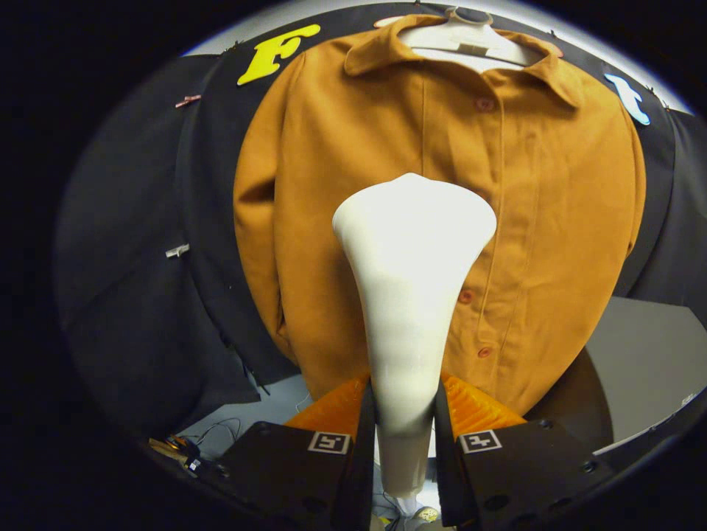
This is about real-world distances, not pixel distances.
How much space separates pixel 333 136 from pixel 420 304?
0.563 ft

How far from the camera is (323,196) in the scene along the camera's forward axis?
0.663ft

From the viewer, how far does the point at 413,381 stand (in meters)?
0.101

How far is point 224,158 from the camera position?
2.064 feet

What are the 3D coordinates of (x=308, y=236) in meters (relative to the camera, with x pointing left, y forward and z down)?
(0.041, 0.217, -0.030)

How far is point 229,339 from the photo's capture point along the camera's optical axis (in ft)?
3.152

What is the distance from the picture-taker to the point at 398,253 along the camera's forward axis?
4.43 inches

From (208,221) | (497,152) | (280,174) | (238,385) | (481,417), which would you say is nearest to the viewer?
(481,417)

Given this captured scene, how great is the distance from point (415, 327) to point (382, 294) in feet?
0.077

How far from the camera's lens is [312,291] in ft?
0.780

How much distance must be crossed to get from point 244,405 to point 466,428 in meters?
1.406

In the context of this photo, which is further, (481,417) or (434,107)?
(434,107)

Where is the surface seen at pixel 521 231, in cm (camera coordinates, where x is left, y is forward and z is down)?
(-13.8, 16.4, -3.5)

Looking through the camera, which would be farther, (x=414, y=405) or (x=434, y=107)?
(x=434, y=107)

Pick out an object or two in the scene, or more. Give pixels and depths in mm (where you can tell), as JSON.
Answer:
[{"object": "brown buttoned jacket", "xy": [540, 184], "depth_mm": 144}, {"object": "black booth wall", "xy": [135, 243]}, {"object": "white garment steamer", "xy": [412, 294], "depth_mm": 107}, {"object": "white hanger", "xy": [471, 37]}, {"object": "square black-and-white markers", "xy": [329, 442], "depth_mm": 62}]

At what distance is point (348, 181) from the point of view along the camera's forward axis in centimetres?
19.2

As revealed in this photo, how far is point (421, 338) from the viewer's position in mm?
104

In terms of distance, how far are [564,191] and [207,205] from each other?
0.925m
